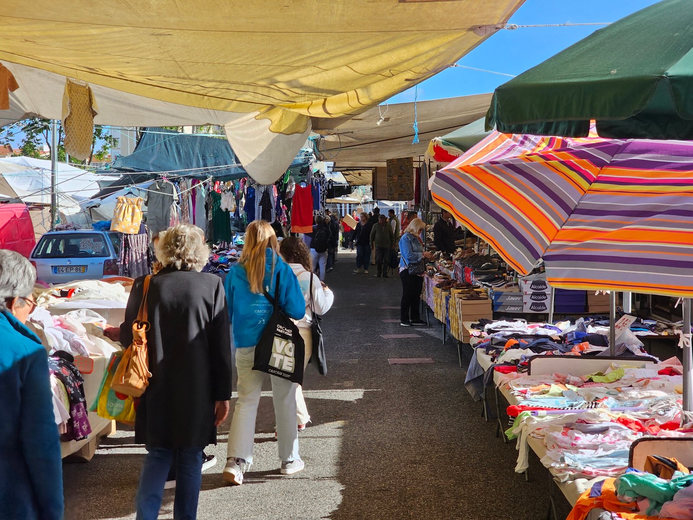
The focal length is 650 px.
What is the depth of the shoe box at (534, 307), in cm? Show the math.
Edge pixels: (523, 306), (549, 306)
Physical span: about 38.3 cm
Span in the image = 549 - 523 = 26 px
Distance = focal length * physical span / span in the image = 650 * 38.3 / 26 = 957.5 cm
